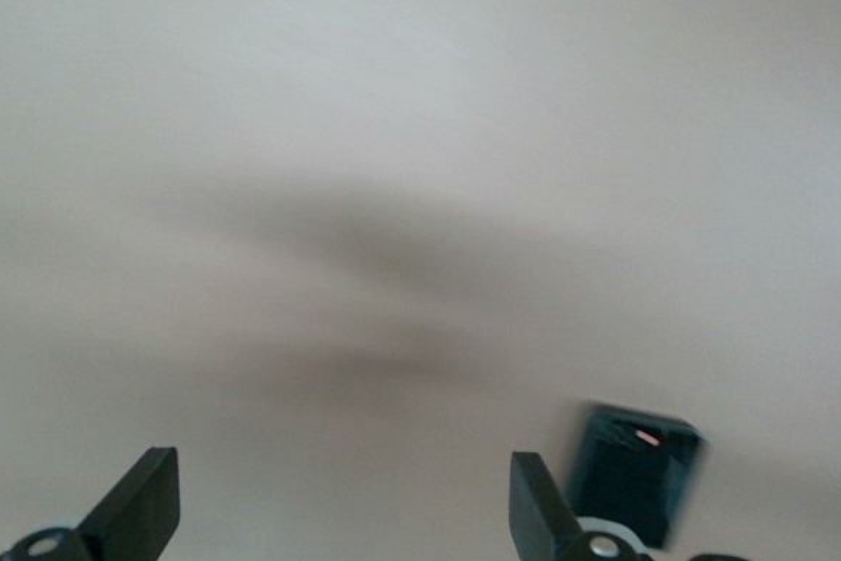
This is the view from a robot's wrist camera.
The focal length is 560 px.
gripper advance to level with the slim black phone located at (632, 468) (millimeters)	166
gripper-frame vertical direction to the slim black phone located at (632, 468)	down
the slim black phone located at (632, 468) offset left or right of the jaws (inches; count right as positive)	+6.4
